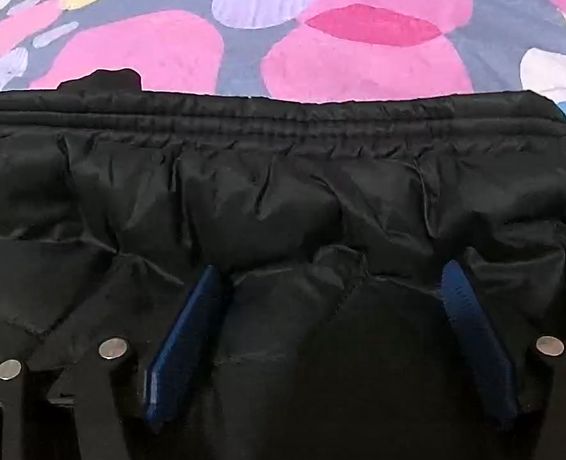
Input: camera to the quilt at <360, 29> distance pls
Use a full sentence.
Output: The quilt at <360, 29> is at a depth of 216 mm.
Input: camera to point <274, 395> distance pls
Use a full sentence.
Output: Point <274, 395> is at a depth of 99 mm.
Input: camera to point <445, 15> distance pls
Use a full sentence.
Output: Point <445, 15> is at a depth of 221 mm.
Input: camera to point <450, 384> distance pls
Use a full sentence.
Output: Point <450, 384> is at a depth of 94 mm.
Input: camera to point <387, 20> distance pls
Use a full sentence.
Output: Point <387, 20> is at a depth of 220 mm.
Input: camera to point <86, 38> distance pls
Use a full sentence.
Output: Point <86, 38> is at a depth of 257 mm.
